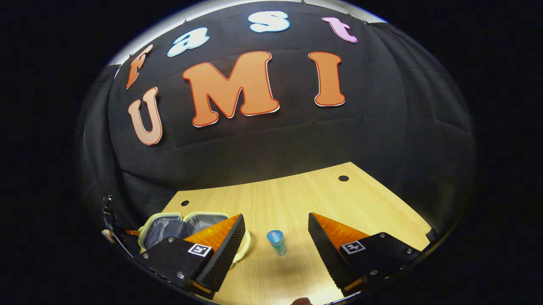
Q: distance camera the blue-capped bottle at pixel (276, 241)
Answer in cm.
A: 24.3
Q: How far from the blue-capped bottle at pixel (276, 241) is the wooden table at pixel (297, 199)? Answer in cm.
A: 31.1
Q: Please tell me the depth of the wooden table at pixel (297, 199) as seen from the camera. Answer in cm.
A: 53.8
Q: Measure the point at (189, 141) to the point at (204, 72), straight line. Answer in cm.
A: 34.9
